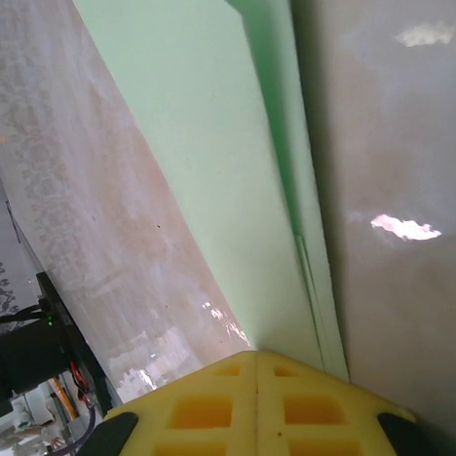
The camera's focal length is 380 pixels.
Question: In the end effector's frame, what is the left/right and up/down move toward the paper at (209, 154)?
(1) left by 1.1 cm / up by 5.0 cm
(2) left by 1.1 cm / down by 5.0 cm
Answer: 1

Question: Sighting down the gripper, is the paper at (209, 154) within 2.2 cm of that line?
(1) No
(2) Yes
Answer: 1

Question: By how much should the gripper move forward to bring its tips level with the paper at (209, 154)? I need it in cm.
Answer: 1.3 cm

